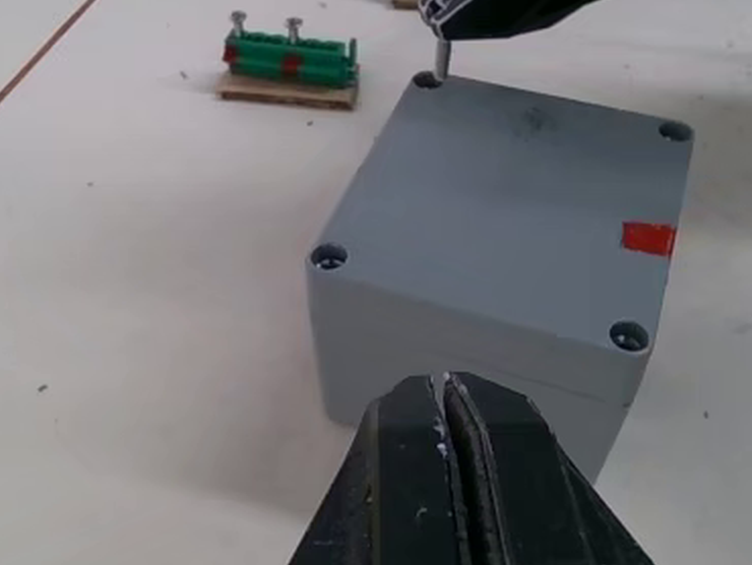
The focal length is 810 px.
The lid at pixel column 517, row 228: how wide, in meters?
Approximately 0.070 m.
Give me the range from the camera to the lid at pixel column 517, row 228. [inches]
Approximately 6.9 in.
